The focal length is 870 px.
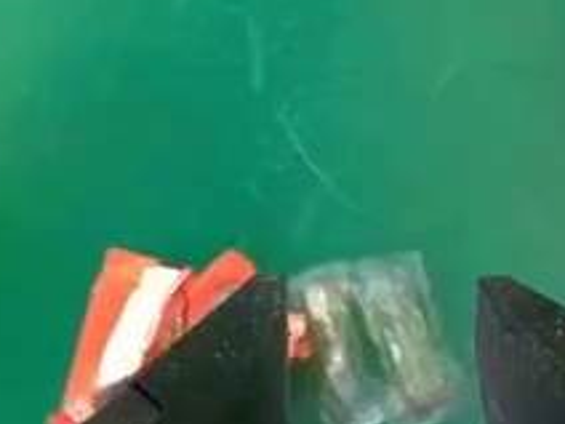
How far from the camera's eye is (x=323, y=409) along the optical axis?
0.373 m

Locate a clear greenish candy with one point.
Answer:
[363,350]

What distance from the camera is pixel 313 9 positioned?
42.1cm

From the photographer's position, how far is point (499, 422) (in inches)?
3.80

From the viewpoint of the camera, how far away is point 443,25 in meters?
0.408

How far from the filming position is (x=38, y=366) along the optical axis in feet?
1.326

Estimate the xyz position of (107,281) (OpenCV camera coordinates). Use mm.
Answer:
(-80, 31, 402)

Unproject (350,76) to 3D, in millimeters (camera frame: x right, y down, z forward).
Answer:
(33, -65, 410)

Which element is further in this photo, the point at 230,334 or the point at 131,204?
the point at 131,204

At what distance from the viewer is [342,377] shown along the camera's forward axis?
36.8 cm

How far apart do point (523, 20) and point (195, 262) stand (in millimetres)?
192

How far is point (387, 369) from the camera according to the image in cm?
36.8

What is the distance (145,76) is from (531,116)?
18.8cm

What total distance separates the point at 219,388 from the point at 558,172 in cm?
33.5

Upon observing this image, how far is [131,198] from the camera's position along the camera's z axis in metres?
0.415

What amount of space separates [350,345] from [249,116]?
120mm

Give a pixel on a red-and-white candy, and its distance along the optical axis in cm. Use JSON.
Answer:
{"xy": [145, 329], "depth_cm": 37.9}

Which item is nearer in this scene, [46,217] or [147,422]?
[147,422]

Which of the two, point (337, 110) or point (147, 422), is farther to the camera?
point (337, 110)
